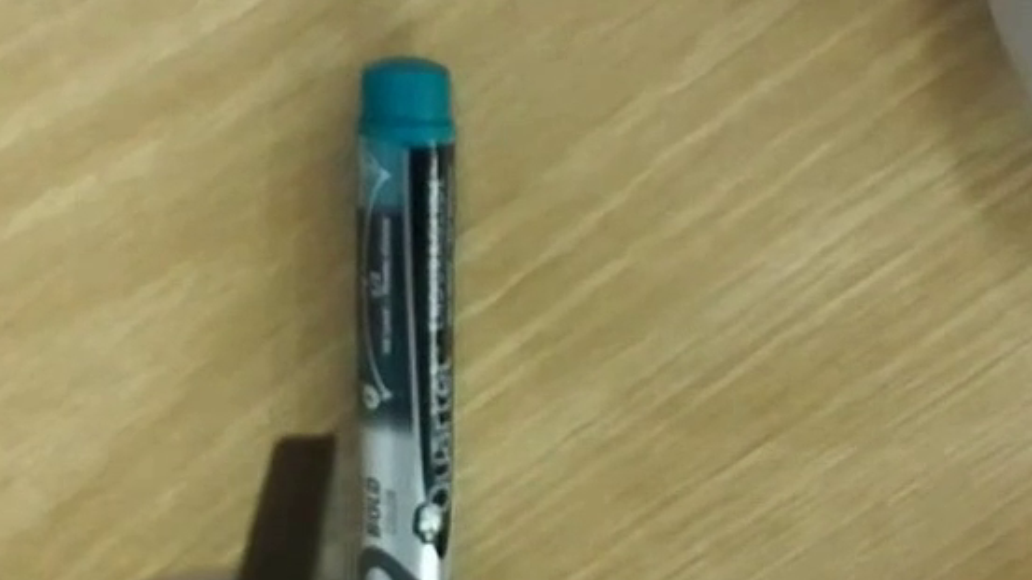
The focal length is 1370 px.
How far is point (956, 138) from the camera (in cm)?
22.8
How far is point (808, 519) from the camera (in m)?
0.248
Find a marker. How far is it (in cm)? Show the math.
Position in the image: (407, 88)
Edge pixels: (358, 370), (450, 371)
Span in pixels = √((450 - 358)² + (371 - 370)²) = 92 px
True span ≈ 1.4 cm
Distance from the camera = focal length × true span / span in pixels = 1370 × 1.4 / 92 = 20.8 cm
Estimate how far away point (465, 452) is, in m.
0.237
